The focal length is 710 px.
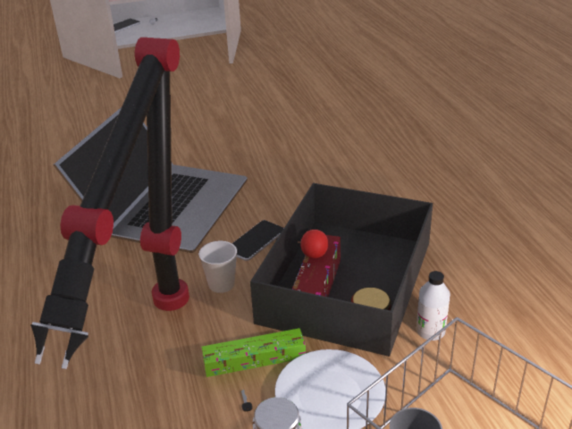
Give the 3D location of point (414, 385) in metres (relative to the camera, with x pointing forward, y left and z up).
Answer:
(1.380, -0.249, -0.332)

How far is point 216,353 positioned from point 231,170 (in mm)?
770

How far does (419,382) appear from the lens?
1.33 m

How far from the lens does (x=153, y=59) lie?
1355 millimetres

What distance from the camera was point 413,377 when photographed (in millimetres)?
1397

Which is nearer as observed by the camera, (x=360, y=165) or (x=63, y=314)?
(x=63, y=314)

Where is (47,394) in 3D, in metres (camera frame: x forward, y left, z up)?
(1.396, 0.467, -0.353)

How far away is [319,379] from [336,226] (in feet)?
1.69

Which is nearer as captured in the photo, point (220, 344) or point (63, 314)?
point (63, 314)

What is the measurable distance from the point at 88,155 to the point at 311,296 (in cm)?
75.9

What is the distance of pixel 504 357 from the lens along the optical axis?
4.698 ft

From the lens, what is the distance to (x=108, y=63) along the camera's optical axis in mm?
2639

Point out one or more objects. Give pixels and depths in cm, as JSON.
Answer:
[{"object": "box", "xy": [253, 352], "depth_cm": 141.4}, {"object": "phone", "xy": [256, 239], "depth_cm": 177.3}, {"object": "bottle", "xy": [433, 307], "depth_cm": 142.6}, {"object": "plate", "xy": [331, 389], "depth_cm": 137.5}]

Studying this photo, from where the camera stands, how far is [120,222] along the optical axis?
1854 millimetres

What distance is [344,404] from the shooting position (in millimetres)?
1343

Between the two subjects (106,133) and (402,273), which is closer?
(402,273)

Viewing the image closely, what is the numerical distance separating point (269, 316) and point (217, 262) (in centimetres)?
21.9

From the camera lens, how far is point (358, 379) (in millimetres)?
1389
